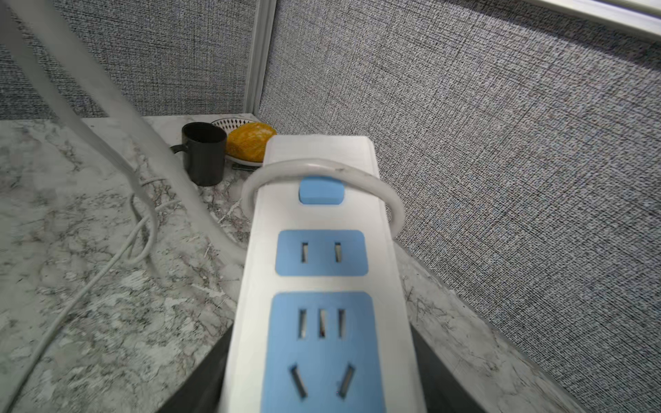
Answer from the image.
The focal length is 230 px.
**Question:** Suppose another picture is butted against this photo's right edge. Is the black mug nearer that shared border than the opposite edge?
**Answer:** no

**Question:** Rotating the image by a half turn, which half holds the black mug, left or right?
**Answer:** right

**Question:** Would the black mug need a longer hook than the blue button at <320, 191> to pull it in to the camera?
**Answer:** yes

